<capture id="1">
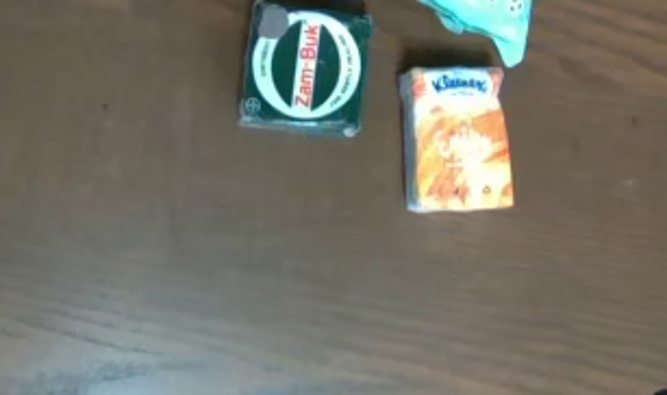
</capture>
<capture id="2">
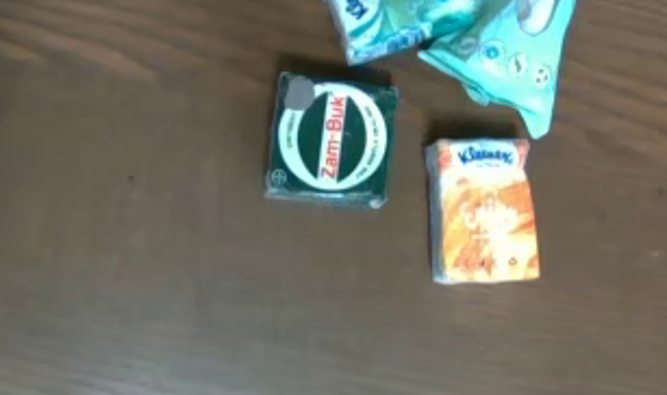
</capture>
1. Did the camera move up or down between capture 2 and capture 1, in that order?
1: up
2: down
2
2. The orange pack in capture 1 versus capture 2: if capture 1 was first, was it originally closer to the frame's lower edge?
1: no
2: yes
1
